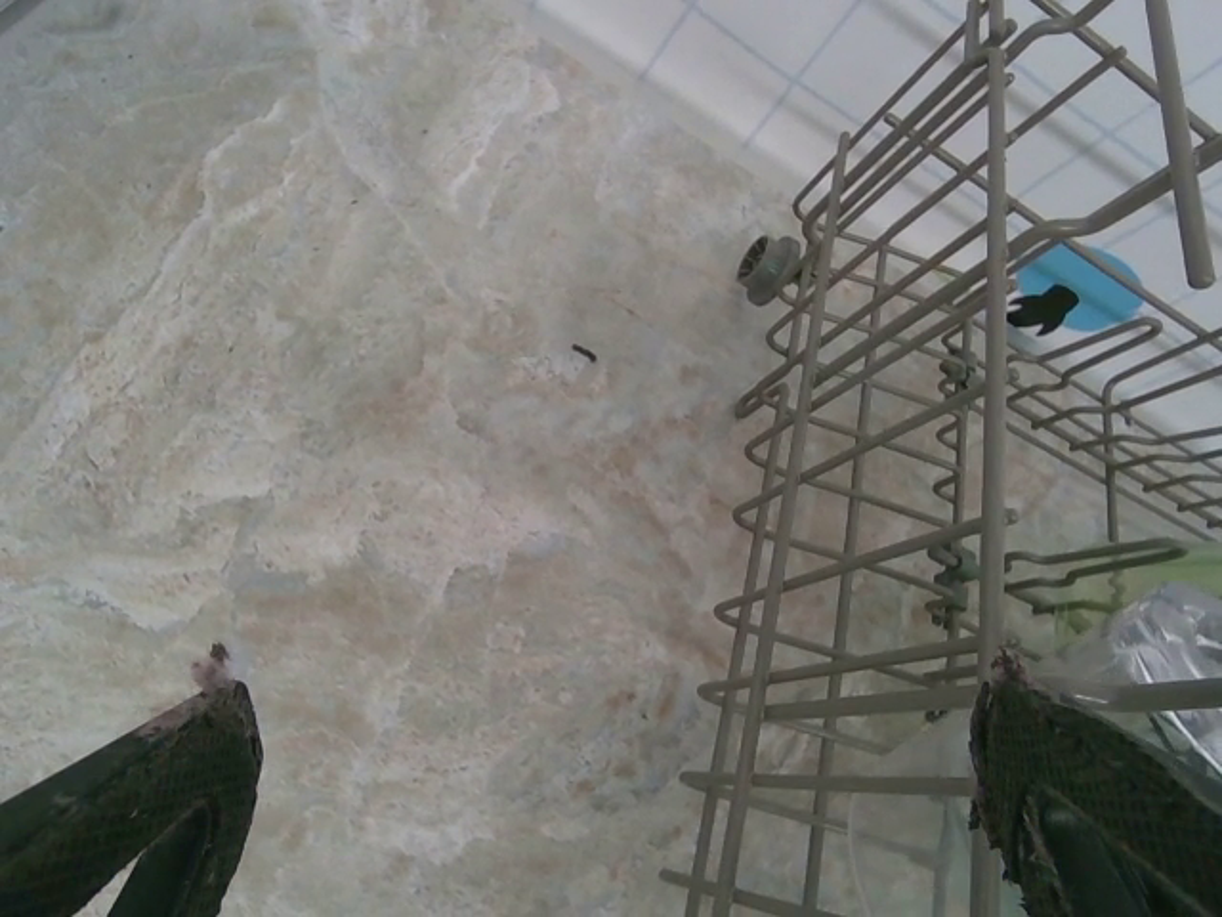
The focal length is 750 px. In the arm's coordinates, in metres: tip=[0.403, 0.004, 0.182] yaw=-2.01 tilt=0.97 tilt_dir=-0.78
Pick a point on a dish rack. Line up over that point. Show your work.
Dish rack: at (846, 530)
Where the gripper would land: (382, 764)
Error right in the image ≈ 0.205 m
Error up in the image ≈ 0.106 m
Image right, in the arm's axes = (cos(yaw), sin(yaw)) = (cos(-2.01), sin(-2.01)) = (-0.425, -0.905)
Image up, in the arm's axes = (-sin(yaw), cos(yaw)) = (0.905, -0.425)
Move = error right × image right + error up × image up = 0.205 × (-0.425, -0.905) + 0.106 × (0.905, -0.425) = (0.009, -0.231) m
Goal = tip + move = (0.403, 0.004) + (0.009, -0.231) = (0.412, -0.227) m
Length of the move = √(0.009² + (-0.231)²) = 0.231 m
Lined up to begin with (within 0.02 m)? 0.231 ≥ 0.02, so no
